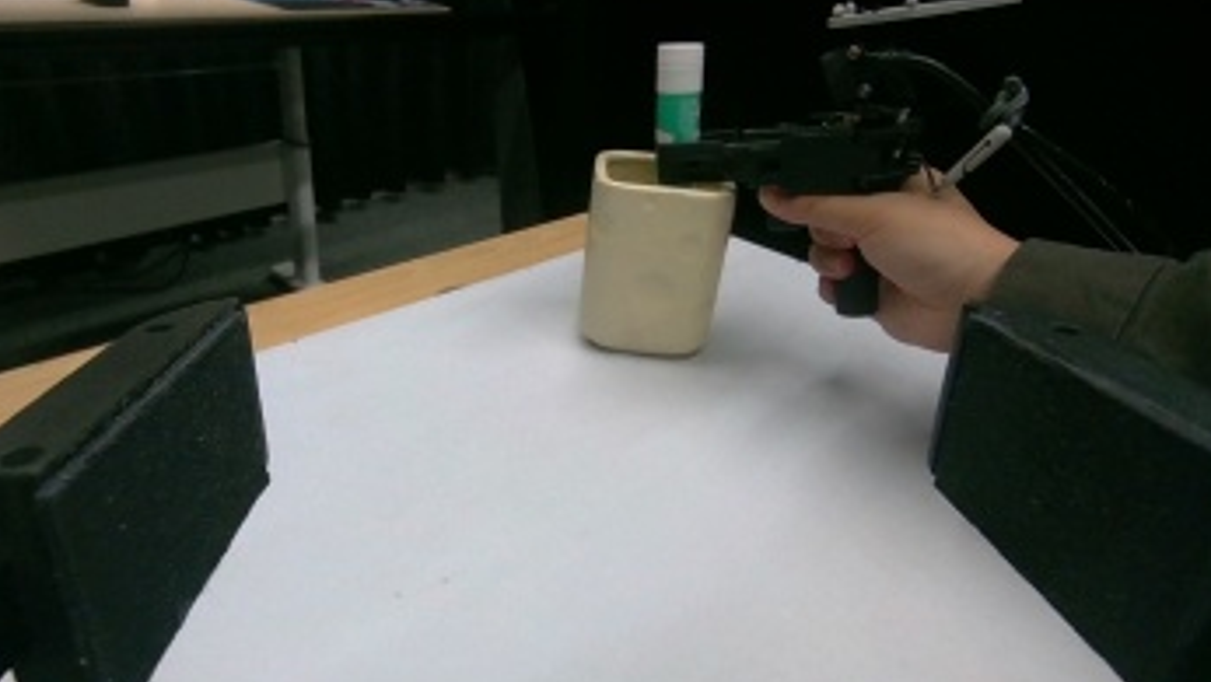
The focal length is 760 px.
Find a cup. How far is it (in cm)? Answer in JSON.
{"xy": [659, 225], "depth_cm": 42.9}
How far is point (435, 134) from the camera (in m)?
2.650
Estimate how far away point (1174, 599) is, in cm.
7.2
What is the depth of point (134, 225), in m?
1.647
